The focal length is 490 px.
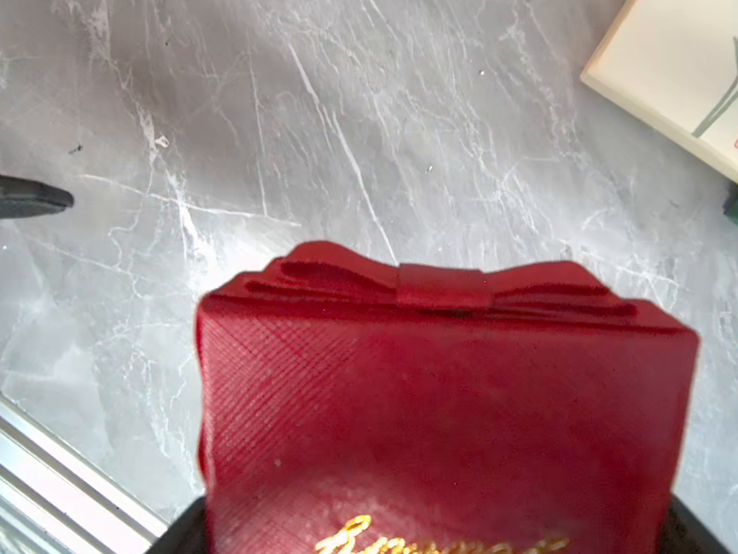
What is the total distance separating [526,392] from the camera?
0.263 ft

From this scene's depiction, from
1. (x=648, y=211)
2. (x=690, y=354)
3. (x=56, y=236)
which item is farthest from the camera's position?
(x=56, y=236)

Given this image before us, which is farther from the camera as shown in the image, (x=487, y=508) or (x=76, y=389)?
(x=76, y=389)

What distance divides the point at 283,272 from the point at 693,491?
277 mm

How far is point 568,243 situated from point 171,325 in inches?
9.29

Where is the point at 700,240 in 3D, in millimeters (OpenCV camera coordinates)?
(167, -17, 228)

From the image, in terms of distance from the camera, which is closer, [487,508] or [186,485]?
[487,508]

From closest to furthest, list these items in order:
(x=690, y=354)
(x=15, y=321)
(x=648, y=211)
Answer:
1. (x=690, y=354)
2. (x=648, y=211)
3. (x=15, y=321)

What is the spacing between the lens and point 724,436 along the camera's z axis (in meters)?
0.245

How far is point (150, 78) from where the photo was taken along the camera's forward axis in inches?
11.35

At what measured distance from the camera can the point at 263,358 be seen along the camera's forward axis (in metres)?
0.085

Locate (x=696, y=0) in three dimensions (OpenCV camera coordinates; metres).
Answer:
(0.133, -0.104, 0.177)

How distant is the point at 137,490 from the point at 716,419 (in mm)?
350

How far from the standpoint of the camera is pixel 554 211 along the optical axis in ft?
0.802

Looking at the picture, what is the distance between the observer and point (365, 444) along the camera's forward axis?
0.280ft

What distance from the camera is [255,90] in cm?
27.3

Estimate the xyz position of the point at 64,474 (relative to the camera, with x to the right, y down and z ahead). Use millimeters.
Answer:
(-195, 119, 364)

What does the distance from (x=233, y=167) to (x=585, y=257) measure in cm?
19.8

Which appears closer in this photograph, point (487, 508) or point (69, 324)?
point (487, 508)

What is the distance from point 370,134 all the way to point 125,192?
0.493 feet

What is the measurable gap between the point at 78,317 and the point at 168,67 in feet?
0.509

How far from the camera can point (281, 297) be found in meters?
0.087

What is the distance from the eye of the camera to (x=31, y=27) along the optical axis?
30.1 centimetres
